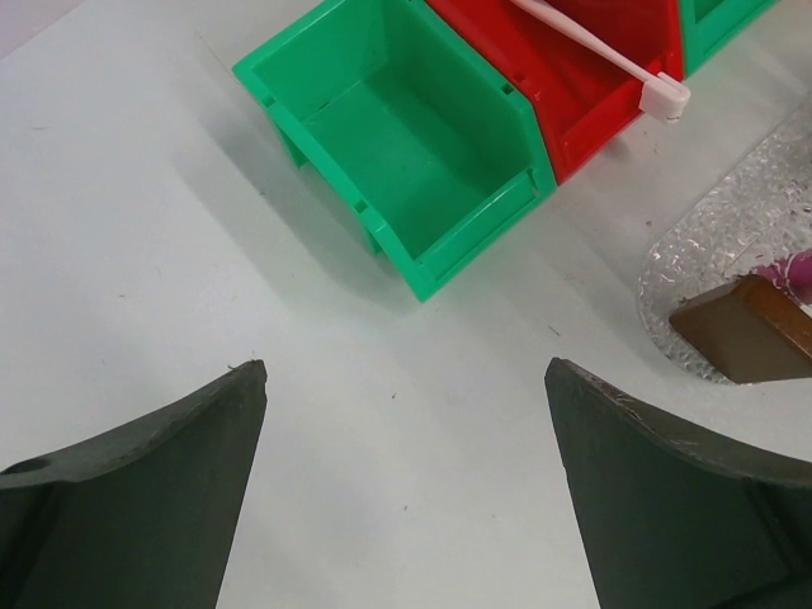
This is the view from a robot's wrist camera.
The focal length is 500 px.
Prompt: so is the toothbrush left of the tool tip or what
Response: no

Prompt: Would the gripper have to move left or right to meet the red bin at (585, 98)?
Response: right

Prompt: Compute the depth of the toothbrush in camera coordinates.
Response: about 30.9cm

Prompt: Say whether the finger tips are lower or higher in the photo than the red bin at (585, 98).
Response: lower

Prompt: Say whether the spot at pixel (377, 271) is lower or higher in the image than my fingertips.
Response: higher

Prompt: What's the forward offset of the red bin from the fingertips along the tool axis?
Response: about 27.5cm

